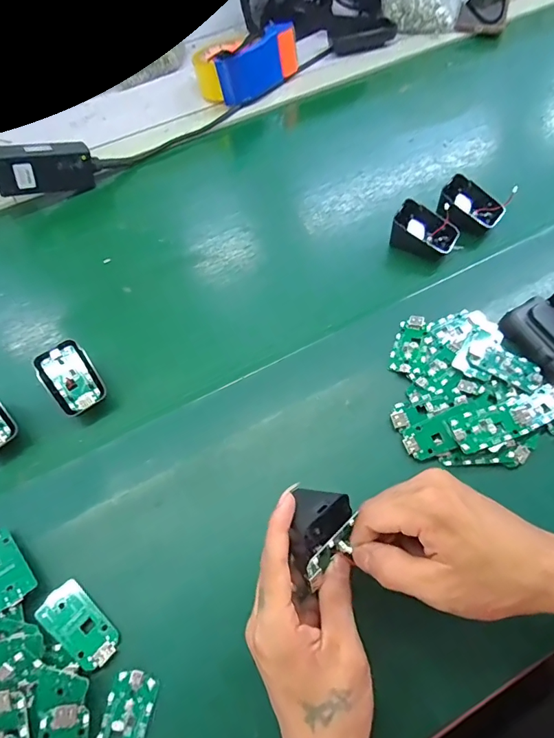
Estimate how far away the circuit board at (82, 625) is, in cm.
30.8
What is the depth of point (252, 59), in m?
0.609
